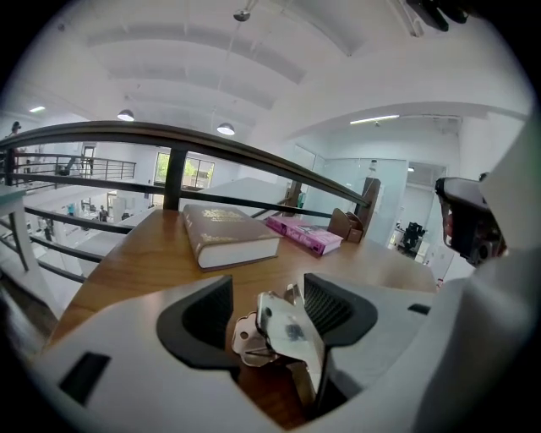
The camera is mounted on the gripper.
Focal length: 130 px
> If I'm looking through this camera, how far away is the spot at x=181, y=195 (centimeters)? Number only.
43.8
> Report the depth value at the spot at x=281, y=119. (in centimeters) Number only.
292.5
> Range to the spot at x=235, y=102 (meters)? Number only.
3.235
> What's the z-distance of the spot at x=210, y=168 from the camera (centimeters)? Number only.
618.4
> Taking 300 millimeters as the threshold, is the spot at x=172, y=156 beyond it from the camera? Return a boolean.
true
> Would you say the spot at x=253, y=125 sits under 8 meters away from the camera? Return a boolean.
true
